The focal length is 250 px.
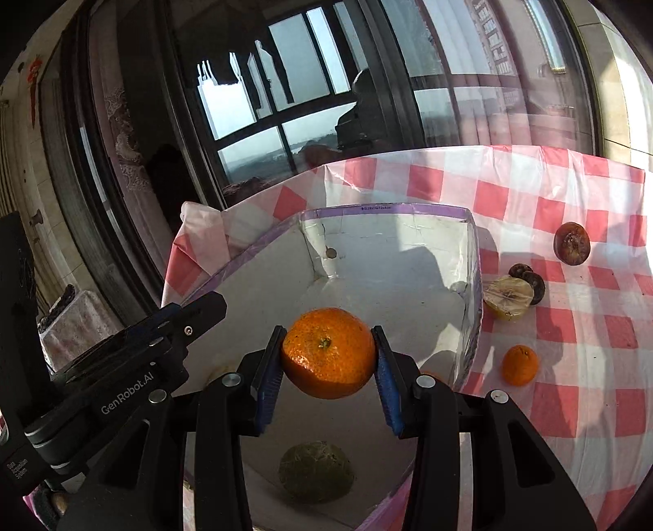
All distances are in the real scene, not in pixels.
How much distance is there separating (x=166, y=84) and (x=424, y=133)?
0.661 m

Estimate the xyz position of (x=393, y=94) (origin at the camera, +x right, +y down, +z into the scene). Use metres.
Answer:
(0.118, -0.321, 0.364)

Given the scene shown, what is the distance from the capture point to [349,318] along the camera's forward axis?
0.350ft

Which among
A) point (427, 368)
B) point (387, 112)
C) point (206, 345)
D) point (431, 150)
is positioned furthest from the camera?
point (387, 112)

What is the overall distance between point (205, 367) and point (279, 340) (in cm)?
20.6

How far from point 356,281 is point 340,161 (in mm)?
213

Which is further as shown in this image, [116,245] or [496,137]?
[116,245]

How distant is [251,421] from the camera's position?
6.3 centimetres

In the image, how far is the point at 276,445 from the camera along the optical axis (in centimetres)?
19.8

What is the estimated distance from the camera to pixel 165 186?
3.067 ft

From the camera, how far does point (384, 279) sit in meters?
0.356

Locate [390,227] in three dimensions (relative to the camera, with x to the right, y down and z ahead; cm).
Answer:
(7.9, -5.6, 31.1)

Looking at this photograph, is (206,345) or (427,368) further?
(206,345)

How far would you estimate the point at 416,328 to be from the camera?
27.4 centimetres

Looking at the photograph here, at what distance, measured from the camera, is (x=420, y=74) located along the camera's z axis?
1.314ft

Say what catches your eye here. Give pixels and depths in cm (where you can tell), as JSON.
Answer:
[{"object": "white box", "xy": [469, 286]}, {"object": "orange", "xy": [328, 353], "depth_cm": 9.4}]

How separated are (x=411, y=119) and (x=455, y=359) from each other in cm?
40.8

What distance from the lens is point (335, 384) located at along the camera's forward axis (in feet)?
0.303
